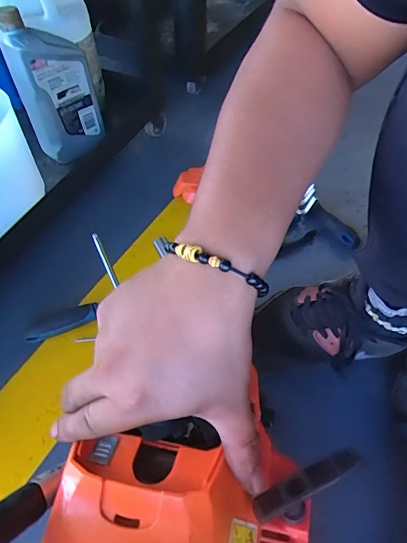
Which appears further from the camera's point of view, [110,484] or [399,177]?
[399,177]

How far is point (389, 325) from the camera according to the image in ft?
1.481

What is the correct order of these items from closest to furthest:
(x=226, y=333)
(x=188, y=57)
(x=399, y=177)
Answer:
(x=226, y=333) < (x=399, y=177) < (x=188, y=57)

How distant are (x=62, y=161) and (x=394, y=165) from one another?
0.557 meters

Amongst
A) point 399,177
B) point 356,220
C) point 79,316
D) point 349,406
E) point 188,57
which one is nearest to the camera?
point 399,177

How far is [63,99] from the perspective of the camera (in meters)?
0.618

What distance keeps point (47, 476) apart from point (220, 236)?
19.9 cm

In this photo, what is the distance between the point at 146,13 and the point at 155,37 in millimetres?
54

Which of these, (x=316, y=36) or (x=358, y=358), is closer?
(x=316, y=36)

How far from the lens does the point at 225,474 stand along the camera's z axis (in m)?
0.251

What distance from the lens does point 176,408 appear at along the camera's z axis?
9.03 inches

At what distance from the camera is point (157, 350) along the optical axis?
227 millimetres

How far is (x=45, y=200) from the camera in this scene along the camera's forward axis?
0.566 metres

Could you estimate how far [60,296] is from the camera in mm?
573

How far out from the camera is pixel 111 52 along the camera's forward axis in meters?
0.955

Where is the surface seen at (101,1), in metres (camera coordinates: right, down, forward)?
(-0.252, -0.669, 0.982)

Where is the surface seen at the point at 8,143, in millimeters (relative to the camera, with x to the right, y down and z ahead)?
(-247, -162, 510)

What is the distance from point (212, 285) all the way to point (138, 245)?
44.2cm

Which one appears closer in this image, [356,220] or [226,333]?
[226,333]

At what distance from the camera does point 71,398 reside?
258 millimetres

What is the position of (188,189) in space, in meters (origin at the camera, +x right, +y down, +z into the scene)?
(-0.026, -0.144, 0.699)

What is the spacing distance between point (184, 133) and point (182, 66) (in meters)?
0.161

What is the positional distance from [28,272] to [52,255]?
1.65 inches
